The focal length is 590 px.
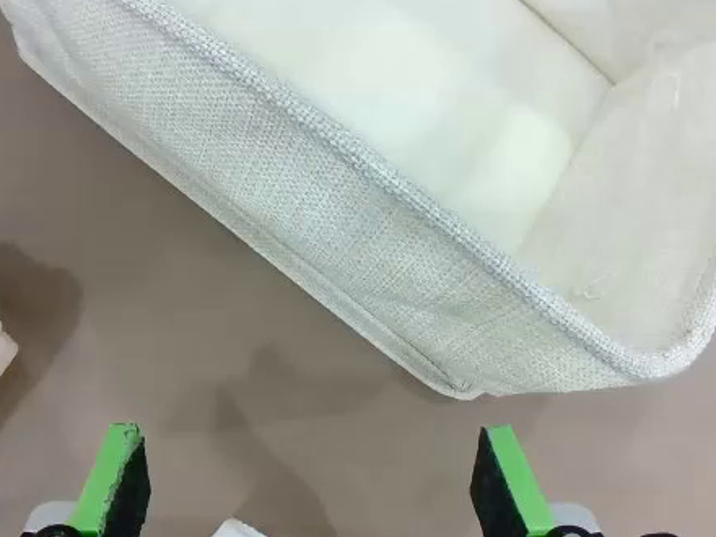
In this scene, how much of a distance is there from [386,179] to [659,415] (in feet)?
0.788

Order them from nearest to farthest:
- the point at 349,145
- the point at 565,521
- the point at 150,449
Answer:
the point at 565,521
the point at 349,145
the point at 150,449

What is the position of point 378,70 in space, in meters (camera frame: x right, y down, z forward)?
(0.010, -0.093, 0.266)

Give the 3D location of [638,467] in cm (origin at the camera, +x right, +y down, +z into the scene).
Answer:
(15.0, 10.5, 27.7)

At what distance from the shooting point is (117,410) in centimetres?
22.2

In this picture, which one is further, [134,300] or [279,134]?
[134,300]

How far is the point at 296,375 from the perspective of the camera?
0.794ft

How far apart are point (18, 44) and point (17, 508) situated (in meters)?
0.204

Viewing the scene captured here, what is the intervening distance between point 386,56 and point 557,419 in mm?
192

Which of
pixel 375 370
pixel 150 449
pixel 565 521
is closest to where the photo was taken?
pixel 565 521

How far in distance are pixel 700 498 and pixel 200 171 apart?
12.53 inches

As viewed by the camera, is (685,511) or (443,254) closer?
(443,254)

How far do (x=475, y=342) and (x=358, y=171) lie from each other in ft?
0.253

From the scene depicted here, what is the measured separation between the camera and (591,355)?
14.2 centimetres

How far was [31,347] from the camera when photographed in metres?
0.216

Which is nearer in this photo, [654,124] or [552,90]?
[654,124]

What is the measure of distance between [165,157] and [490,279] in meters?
0.135

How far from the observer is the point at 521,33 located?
0.290 meters

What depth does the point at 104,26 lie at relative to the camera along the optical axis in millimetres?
143

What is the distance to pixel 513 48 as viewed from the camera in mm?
288

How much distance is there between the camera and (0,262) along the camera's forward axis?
217 mm

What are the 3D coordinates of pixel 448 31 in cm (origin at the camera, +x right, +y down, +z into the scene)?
(4.6, -11.9, 27.9)

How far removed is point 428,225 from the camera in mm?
137
